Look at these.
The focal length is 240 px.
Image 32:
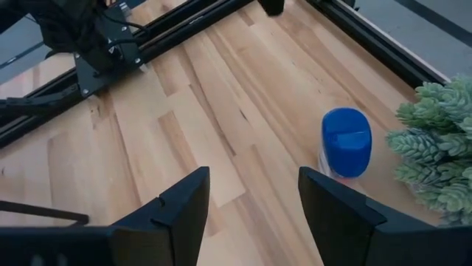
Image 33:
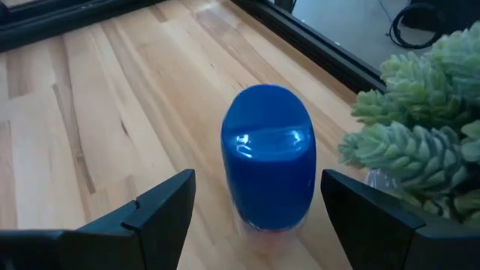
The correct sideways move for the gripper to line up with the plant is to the right.
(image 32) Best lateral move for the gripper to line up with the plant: right.
